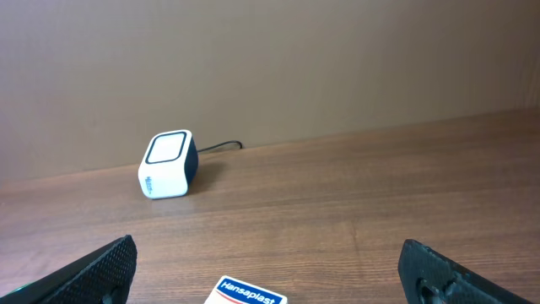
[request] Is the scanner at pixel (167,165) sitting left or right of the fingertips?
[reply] left
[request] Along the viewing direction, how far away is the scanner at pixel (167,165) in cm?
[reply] 48.9 cm
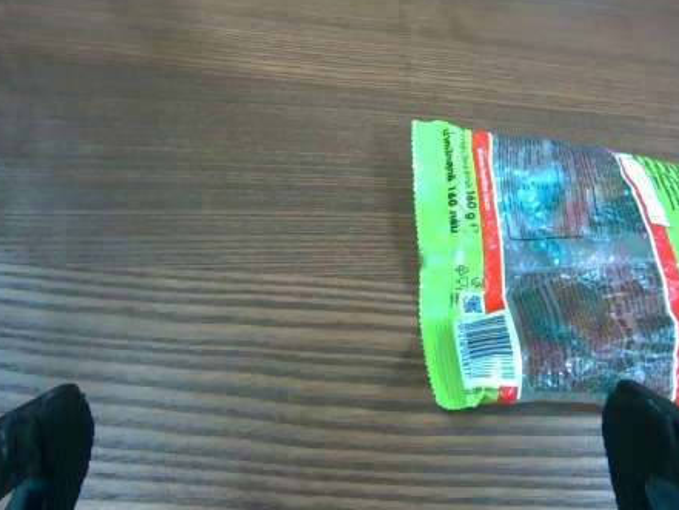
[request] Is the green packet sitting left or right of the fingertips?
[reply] right
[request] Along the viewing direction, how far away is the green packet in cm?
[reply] 20.5 cm
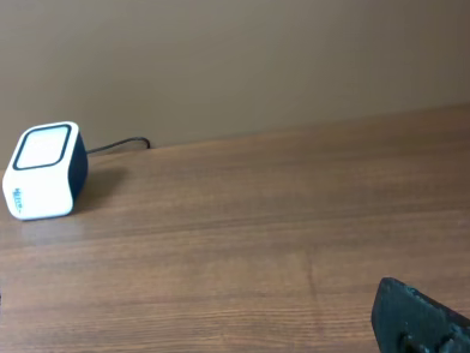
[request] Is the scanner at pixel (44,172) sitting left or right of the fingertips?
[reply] left
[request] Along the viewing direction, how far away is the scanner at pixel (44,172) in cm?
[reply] 48.9 cm
